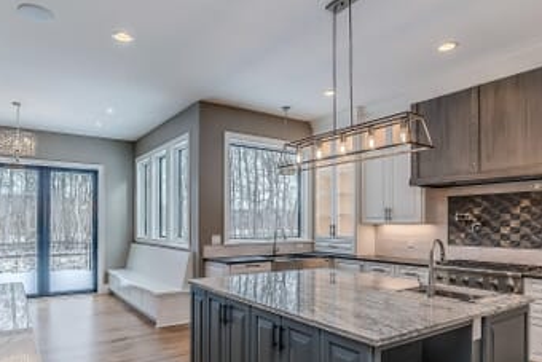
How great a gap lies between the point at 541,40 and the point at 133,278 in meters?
5.89

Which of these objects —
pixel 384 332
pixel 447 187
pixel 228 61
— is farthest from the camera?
pixel 447 187

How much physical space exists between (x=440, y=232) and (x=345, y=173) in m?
1.57

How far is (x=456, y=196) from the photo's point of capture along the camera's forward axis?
15.1ft

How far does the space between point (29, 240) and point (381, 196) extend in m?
5.90

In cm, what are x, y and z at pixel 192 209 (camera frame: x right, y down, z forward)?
(-109, 41, 527)

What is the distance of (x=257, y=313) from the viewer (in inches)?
90.1

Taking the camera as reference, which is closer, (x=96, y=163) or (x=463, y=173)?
(x=463, y=173)

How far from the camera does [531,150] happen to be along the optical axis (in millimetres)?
3662

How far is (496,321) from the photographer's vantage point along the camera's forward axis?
7.09 ft

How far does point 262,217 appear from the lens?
572 cm

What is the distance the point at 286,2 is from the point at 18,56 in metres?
2.68

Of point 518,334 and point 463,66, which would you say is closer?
point 518,334

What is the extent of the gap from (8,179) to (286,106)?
490 cm

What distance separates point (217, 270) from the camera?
191 inches

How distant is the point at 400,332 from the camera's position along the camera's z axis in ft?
5.46

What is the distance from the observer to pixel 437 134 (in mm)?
4415

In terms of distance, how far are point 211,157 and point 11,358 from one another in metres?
3.98

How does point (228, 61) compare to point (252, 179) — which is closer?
point (228, 61)

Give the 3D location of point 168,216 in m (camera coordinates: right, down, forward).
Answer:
(-1.68, 0.59, 6.23)

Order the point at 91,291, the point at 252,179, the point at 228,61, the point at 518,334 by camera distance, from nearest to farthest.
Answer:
the point at 518,334
the point at 228,61
the point at 252,179
the point at 91,291

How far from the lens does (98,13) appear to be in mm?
3033

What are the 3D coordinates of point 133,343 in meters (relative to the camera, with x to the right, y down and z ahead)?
(-1.56, 1.84, 4.18)
